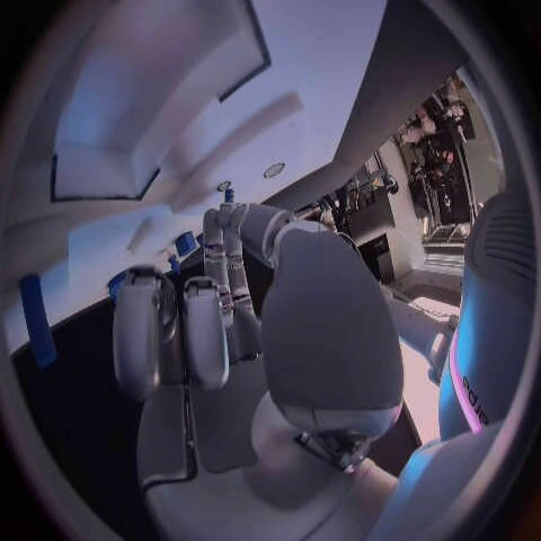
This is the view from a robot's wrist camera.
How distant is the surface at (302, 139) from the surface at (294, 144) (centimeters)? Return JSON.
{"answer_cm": 0.8}
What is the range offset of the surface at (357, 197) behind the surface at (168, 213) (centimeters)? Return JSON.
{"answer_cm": 114.5}
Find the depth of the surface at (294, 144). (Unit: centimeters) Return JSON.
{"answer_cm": 11.2}
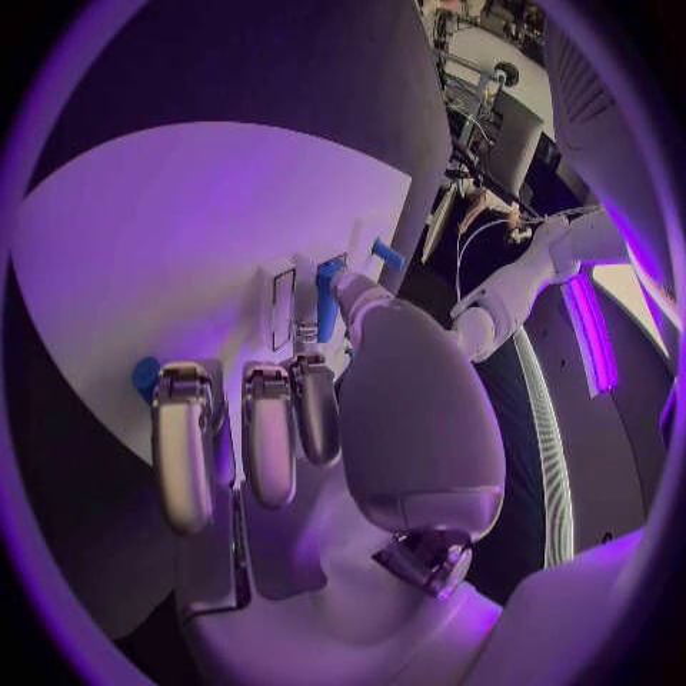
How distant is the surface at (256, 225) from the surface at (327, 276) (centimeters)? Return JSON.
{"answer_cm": 5.5}
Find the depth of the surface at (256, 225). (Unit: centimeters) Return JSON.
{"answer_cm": 9.1}
